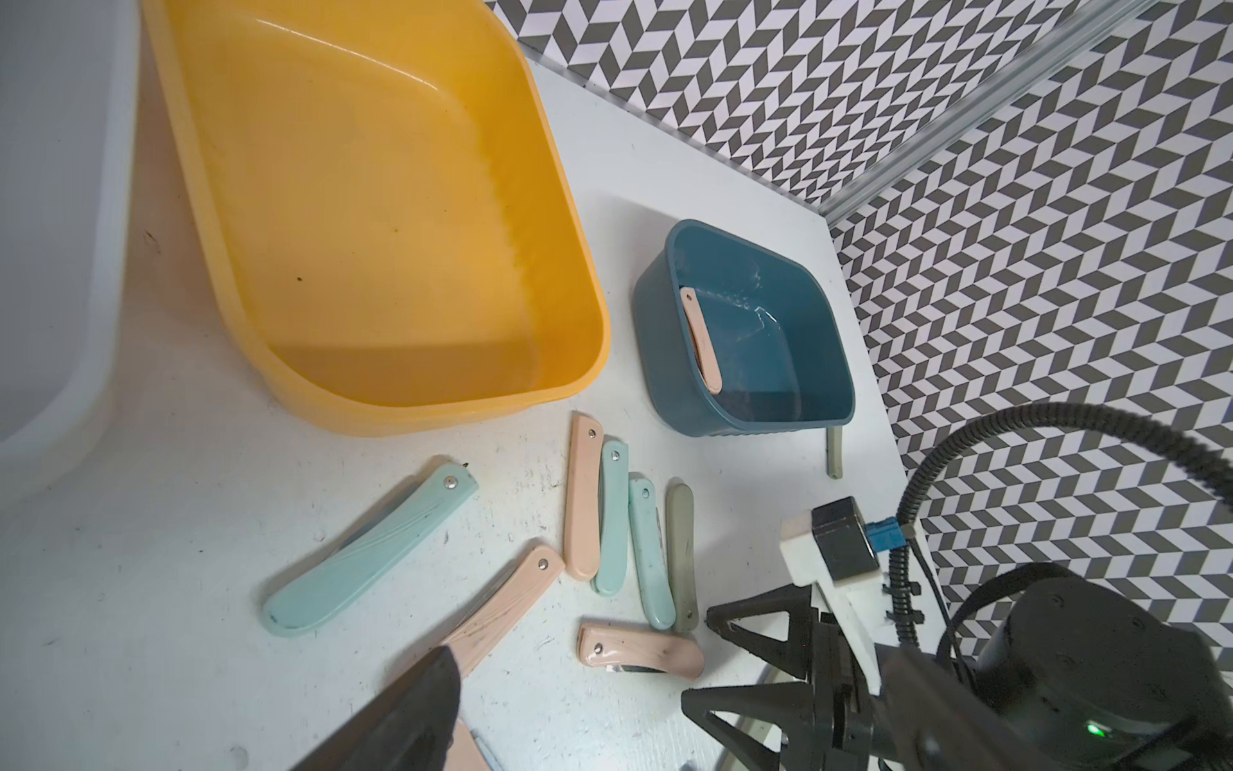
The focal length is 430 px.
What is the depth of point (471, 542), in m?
0.24
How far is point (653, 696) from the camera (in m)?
0.28
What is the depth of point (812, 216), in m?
0.68
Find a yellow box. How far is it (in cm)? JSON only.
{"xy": [404, 279], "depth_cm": 25.0}
